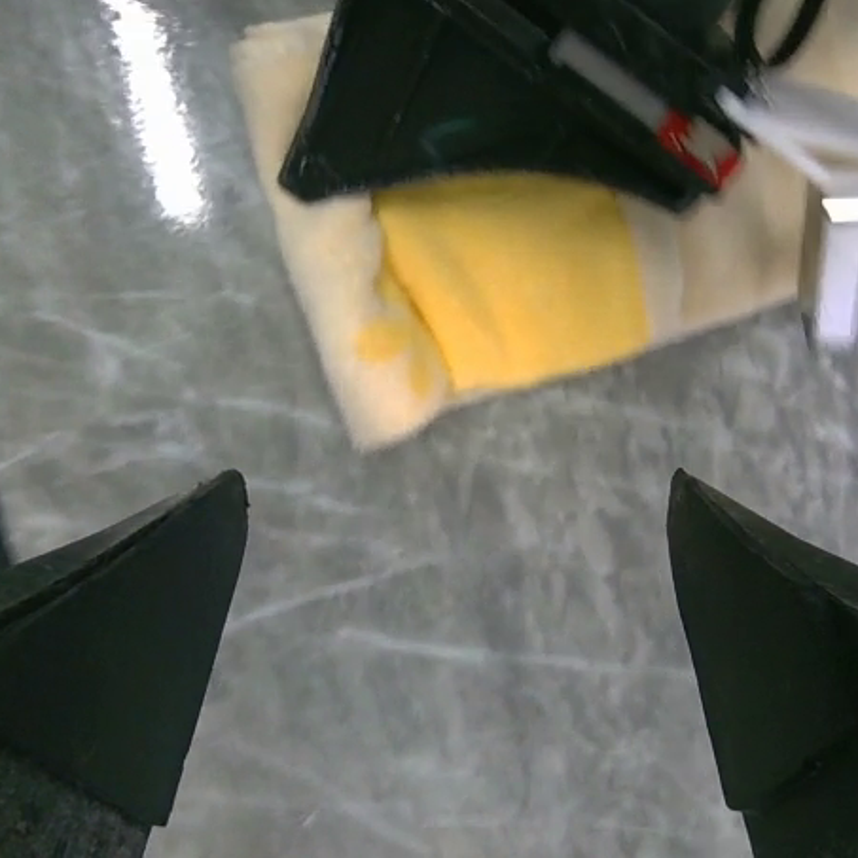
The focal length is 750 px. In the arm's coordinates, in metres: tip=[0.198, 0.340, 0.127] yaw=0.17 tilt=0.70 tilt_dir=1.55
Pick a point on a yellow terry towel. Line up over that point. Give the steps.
Yellow terry towel: at (449, 290)
Spot straight below the gripper: (423, 410)
Gap right in the image ≈ 0.010 m
Gap up in the image ≈ 0.035 m
Image right, in the arm's axes = (cos(yaw), sin(yaw)) = (cos(0.17), sin(0.17)) = (0.986, 0.169)
Image up, in the arm's axes = (-sin(yaw), cos(yaw)) = (-0.169, 0.986)
Move = gap right × image right + gap up × image up = 0.010 × (0.986, 0.169) + 0.035 × (-0.169, 0.986) = (0.004, 0.036) m
Goal = tip + move = (0.198, 0.340) + (0.004, 0.036) = (0.202, 0.376) m
Length of the move = √(0.004² + 0.036²) = 0.036 m
Lined up before moving (within 0.02 m)? 0.036 ≥ 0.02, so no
